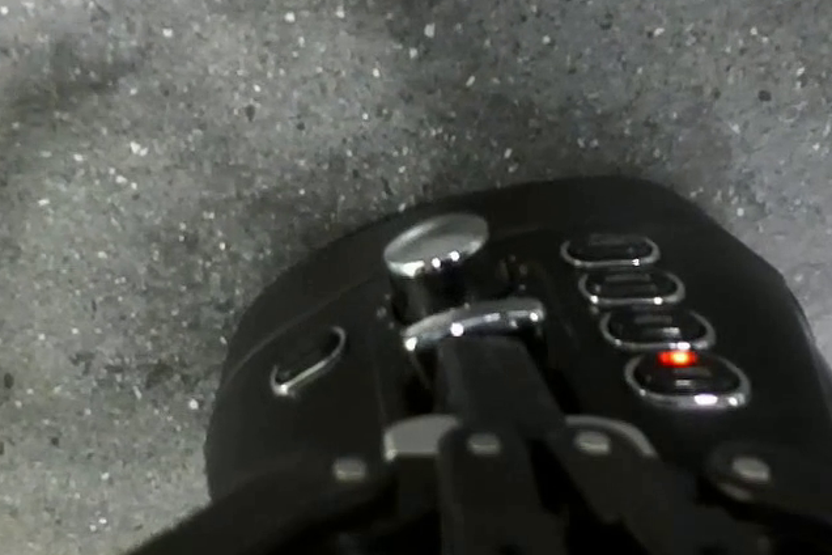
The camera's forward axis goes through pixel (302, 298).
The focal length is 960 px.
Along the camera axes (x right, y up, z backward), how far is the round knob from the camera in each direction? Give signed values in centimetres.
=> [2.8, 0.7, -20.1]
